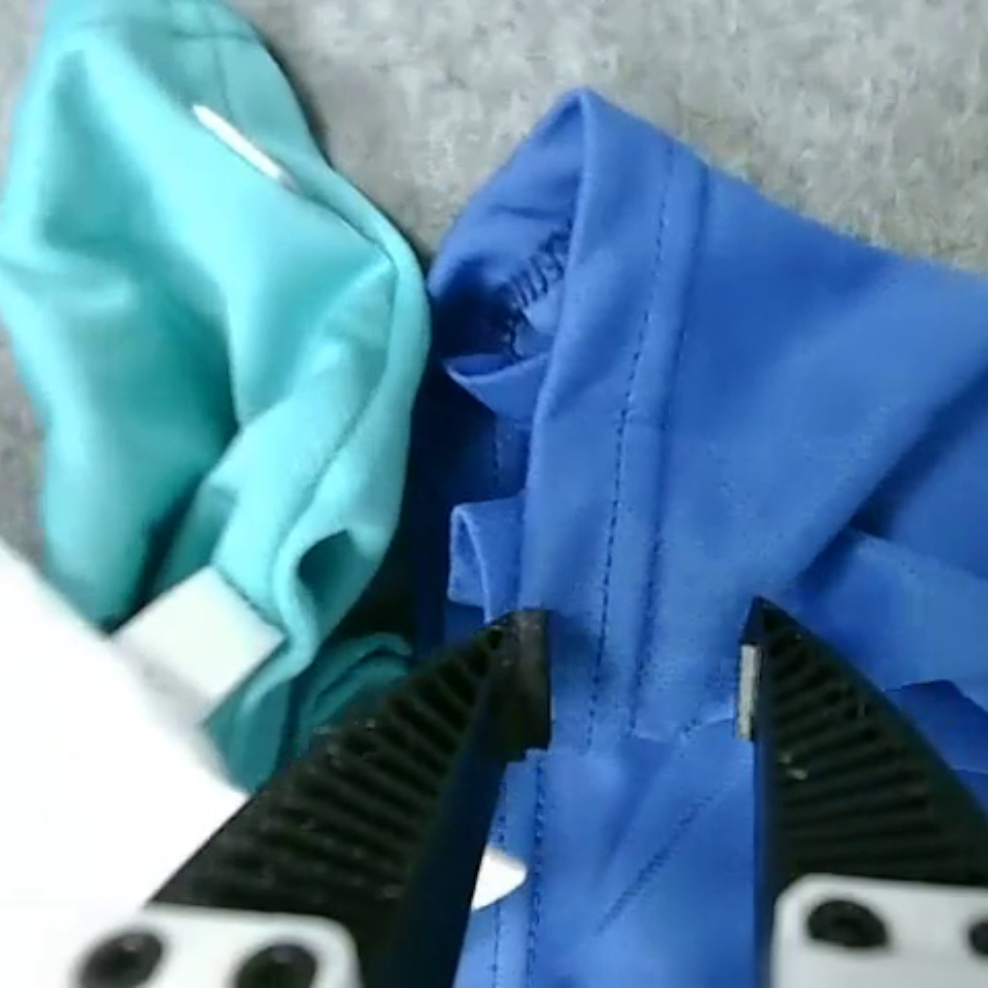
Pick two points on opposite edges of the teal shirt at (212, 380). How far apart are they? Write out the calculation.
Physical size ≈ 5.4 cm
Opposite edges: (39, 418), (430, 333)
Apparent size = √((430 - 39)² + (418 - 333)²) = 400 px
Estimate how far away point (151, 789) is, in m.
0.116
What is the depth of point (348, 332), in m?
0.132
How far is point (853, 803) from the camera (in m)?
0.090
